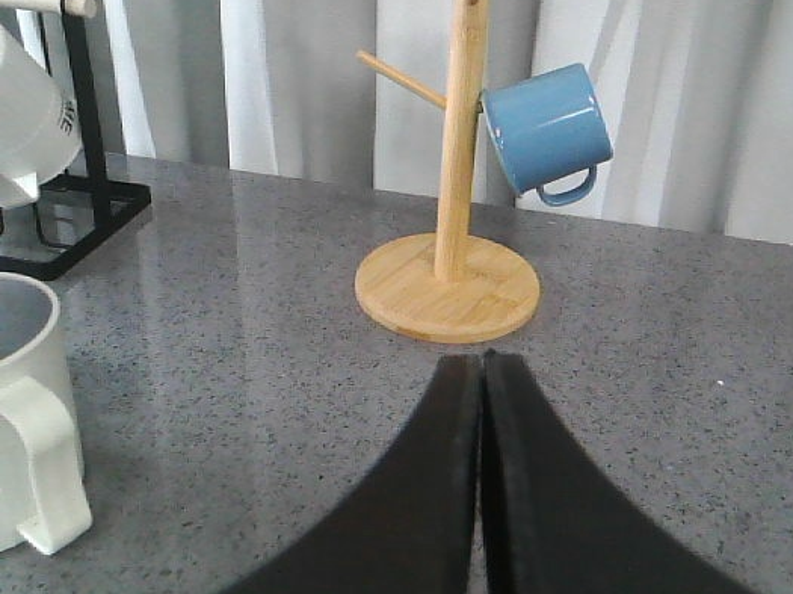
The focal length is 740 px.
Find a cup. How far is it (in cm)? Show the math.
Pixel: (46, 511)
Endpoints: (46, 286), (46, 553)
Apparent size = 553 - 286 = 267 px
Physical size ≈ 11.2 cm
Distance = focal length · physical size / apparent size = 740 · 11.2 / 267 = 31.0 cm
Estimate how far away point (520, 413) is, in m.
0.09
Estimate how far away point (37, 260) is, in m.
0.51
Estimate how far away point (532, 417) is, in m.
0.09
